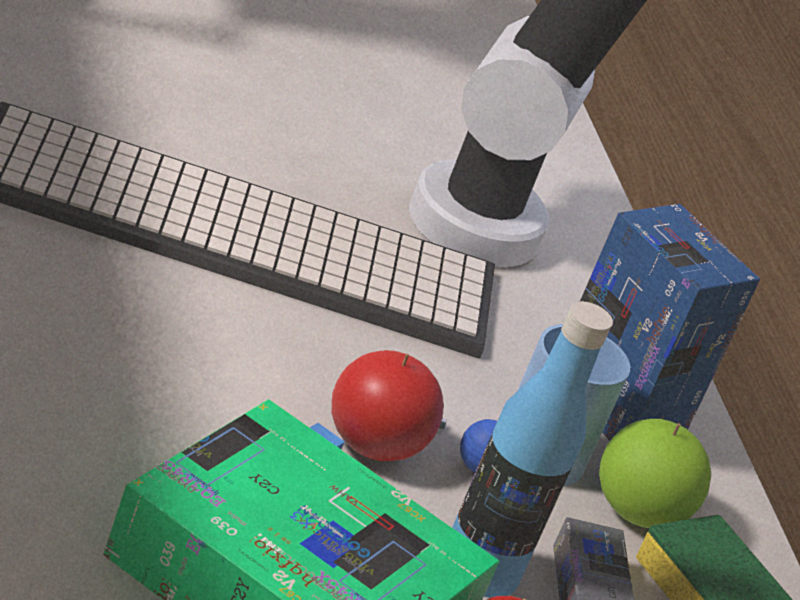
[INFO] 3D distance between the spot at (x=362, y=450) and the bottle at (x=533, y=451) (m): 0.2
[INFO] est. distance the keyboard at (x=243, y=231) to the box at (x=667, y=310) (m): 0.4
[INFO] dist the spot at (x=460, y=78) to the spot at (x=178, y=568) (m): 0.9
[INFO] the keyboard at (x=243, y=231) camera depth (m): 2.0
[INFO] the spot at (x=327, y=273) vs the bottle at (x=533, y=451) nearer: bottle at (x=533, y=451)
